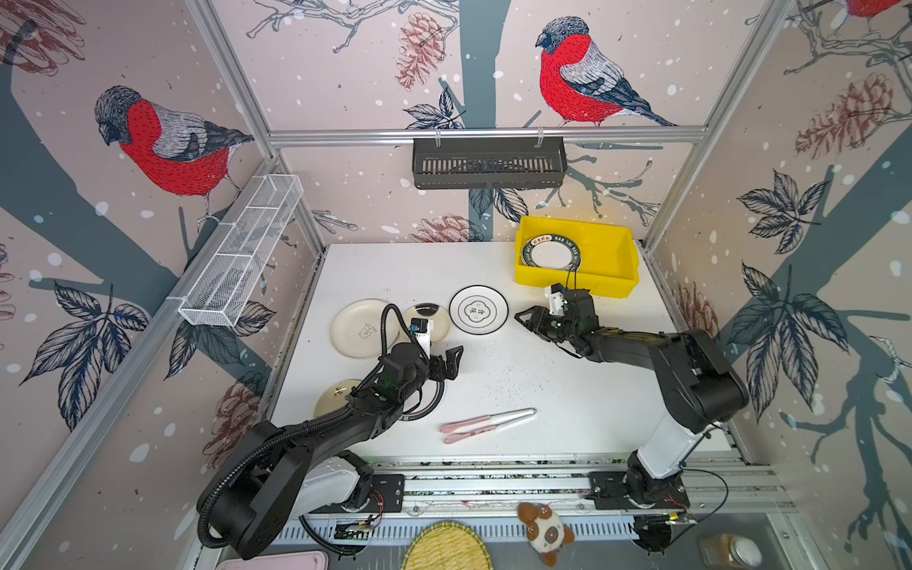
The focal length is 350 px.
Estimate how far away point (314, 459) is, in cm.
47.8
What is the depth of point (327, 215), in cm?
120.0
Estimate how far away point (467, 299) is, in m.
1.09
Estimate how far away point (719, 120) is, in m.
0.92
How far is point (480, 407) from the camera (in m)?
0.88
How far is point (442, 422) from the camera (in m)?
0.84
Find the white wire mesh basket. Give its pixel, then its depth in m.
(274, 195), 0.947 m
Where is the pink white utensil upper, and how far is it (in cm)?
(446, 427), 81.9 cm
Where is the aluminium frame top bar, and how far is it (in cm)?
(668, 135), 96.5 cm
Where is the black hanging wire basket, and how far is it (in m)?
(485, 166), 1.085 m
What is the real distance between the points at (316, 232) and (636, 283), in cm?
108.1
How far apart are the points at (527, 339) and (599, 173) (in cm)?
57.2
